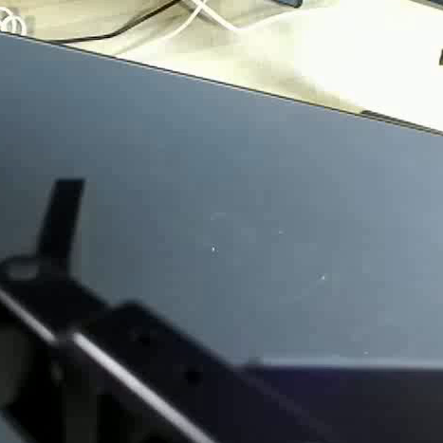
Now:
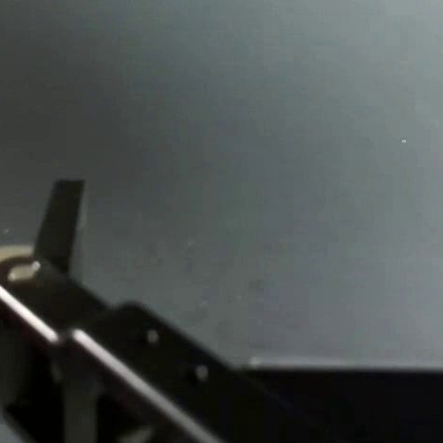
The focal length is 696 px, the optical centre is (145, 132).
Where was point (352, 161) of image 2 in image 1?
[174, 281]
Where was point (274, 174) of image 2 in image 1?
hidden
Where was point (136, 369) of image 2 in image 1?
on the gripper
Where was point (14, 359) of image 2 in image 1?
on the gripper
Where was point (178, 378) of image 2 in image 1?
on the gripper
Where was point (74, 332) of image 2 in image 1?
on the gripper
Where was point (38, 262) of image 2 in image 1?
on the gripper
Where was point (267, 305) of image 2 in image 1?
out of view
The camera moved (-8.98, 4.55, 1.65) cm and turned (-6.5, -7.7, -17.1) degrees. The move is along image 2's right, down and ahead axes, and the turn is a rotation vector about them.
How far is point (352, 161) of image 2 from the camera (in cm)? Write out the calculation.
Same point in image 1: (174, 281)
Lens distortion: small
Without the rotation = (174, 281) rotated by (6.5, 7.7, 17.1) degrees = (233, 218)
Parallax in x = 233 − 352 = -119 px
Pixels from centre = 233 − 145 = 88 px
Depth = (focal length × move right − pixels from centre × move ahead) / parallax = (696 × (-8.98) − 88 × 1.65) / (-119) = (-6250.08 − 145.2) / (-119) = -6395.28 / (-119) = 53.7 cm
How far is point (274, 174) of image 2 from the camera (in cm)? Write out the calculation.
Same point in image 1: hidden, so can't triangulate
Estimated depth ≈ 54.0 cm
